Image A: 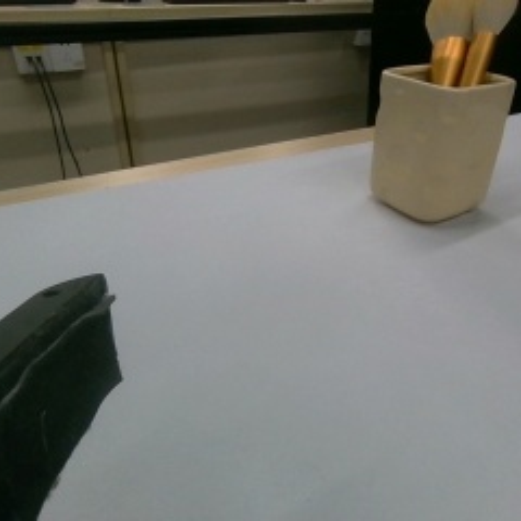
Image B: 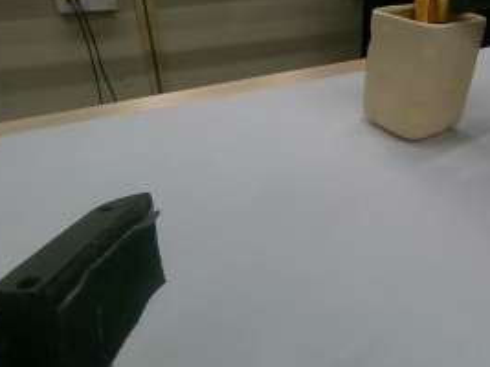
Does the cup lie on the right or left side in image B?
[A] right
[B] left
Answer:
[A]
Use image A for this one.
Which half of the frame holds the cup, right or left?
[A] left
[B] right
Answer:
[B]
